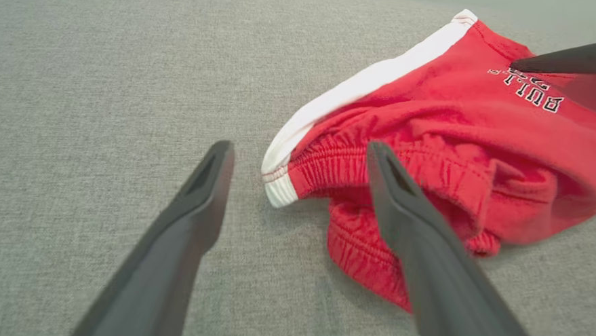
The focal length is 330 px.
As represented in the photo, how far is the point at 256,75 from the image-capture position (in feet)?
0.776

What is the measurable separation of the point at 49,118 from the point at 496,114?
259 mm

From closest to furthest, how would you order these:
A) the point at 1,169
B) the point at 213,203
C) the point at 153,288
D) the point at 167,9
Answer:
1. the point at 153,288
2. the point at 213,203
3. the point at 1,169
4. the point at 167,9

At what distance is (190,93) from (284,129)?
8.1 centimetres

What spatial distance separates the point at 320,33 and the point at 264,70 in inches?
3.13

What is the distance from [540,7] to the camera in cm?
73.1

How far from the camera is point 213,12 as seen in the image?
287 mm

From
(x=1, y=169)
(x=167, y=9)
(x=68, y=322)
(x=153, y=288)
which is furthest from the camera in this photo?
(x=167, y=9)

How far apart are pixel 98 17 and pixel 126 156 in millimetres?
159

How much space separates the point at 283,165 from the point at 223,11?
197 mm

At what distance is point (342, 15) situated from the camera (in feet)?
1.024

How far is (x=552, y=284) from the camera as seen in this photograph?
17.3 centimetres

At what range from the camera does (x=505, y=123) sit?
18.3 cm

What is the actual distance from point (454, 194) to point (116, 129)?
18.3cm

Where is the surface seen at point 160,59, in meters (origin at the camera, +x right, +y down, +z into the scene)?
(-0.100, -0.079, 0.234)

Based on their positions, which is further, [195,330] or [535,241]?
[535,241]

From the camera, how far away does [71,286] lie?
0.140 meters

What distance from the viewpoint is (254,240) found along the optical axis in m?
0.164

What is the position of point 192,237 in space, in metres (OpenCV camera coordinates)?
(-0.024, 0.016, 0.079)

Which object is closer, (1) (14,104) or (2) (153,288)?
(2) (153,288)

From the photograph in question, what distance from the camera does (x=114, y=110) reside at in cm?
19.9

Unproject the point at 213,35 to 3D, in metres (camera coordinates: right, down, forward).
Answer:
(-0.069, -0.109, 0.263)

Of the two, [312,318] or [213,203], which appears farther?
[312,318]
